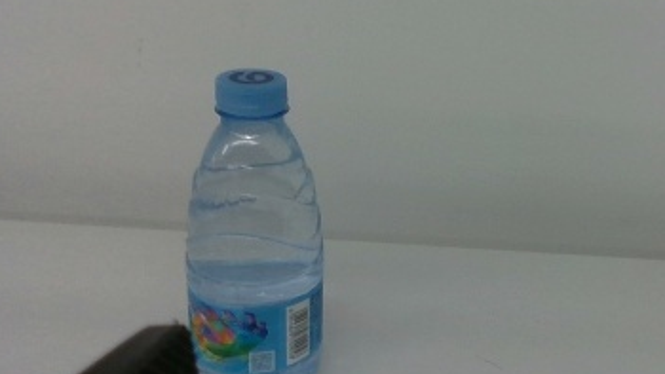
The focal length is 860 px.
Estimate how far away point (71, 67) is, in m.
0.637
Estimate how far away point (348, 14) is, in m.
0.624
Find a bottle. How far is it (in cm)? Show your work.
Pixel: (255, 219)
Opposite edges: (187, 237), (322, 237)
Size in the image = 322 - 187 = 135 px
Real size ≈ 6.6 cm
Depth = focal length * real size / size in the image = 860 * 6.6 / 135 = 42.0 cm
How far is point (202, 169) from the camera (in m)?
0.422
